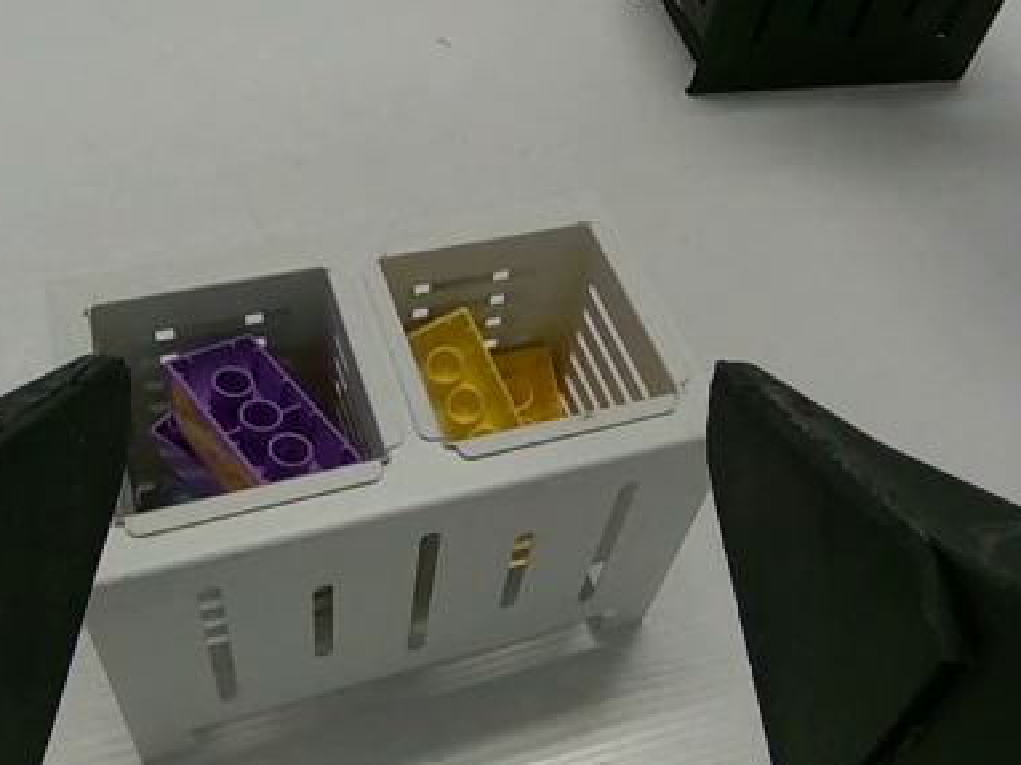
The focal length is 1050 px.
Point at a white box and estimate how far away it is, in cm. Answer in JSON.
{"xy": [262, 598], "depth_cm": 29.0}
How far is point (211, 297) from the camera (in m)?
0.328
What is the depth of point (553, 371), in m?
0.404
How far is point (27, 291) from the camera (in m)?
0.483
